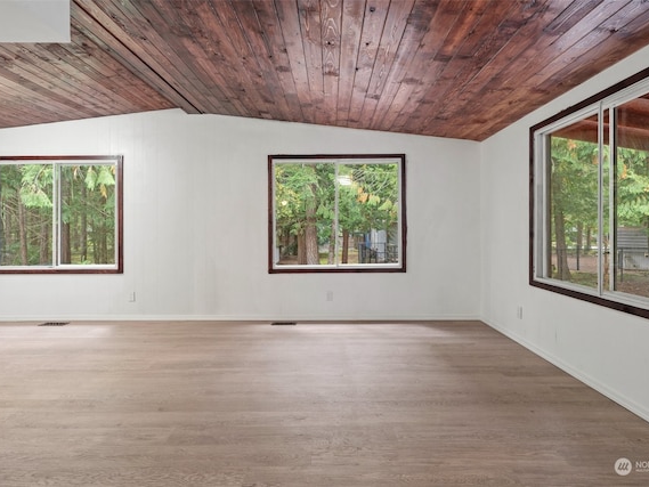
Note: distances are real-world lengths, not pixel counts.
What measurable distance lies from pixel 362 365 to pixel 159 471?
6.55 ft

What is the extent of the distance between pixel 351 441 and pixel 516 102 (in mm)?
3257

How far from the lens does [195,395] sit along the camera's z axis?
10.4 ft

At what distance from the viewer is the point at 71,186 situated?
5977mm

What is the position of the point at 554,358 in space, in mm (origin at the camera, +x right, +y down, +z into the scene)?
(2040, 1019, 3834)

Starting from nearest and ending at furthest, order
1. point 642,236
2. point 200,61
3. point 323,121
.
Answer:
point 642,236
point 200,61
point 323,121

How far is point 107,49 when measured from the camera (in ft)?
12.1

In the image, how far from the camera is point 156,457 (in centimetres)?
231

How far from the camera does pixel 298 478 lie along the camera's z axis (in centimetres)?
210

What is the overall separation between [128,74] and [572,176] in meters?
4.27

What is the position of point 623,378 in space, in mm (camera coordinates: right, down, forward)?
(2029, 913, 2930)

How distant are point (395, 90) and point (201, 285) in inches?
138

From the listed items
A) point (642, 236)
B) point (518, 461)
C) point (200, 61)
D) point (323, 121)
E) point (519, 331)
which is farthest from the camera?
point (323, 121)

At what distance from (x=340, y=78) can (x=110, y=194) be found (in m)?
3.73

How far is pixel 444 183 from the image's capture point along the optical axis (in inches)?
227

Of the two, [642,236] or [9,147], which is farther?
[9,147]

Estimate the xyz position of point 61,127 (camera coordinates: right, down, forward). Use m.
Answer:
(-3.50, -1.55, 5.90)

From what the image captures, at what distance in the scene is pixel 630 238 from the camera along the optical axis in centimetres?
300

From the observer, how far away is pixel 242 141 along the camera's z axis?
5823 millimetres

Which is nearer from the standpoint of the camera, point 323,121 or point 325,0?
point 325,0

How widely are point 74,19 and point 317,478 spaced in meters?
3.36

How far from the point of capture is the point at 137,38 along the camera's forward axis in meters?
3.31

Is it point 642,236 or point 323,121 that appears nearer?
point 642,236
